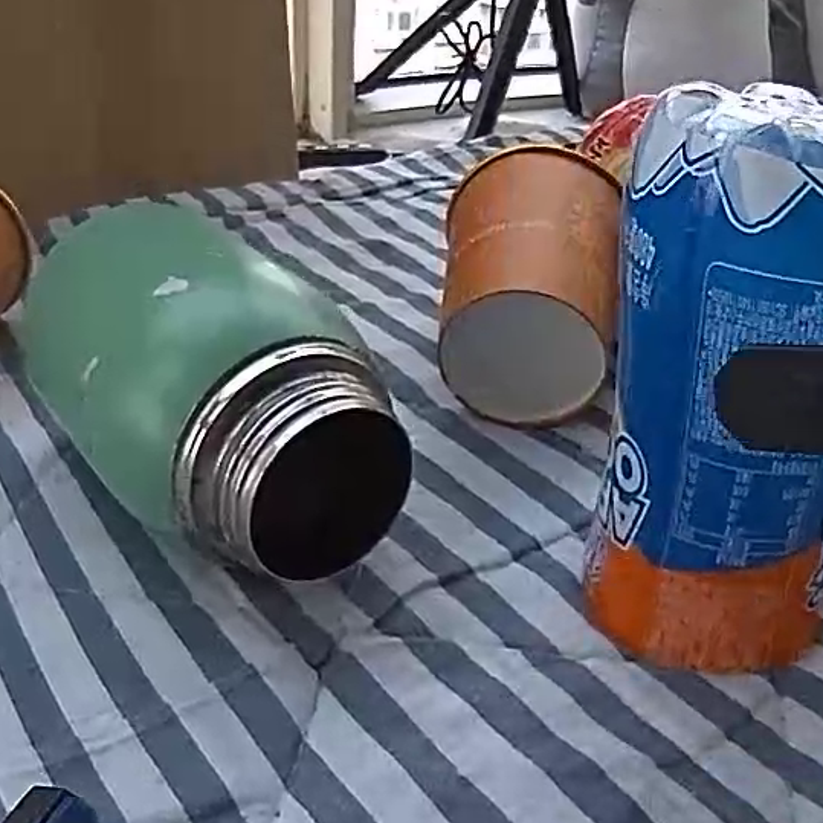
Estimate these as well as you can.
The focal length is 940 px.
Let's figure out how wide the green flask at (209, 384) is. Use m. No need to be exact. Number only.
0.07

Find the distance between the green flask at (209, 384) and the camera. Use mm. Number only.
203

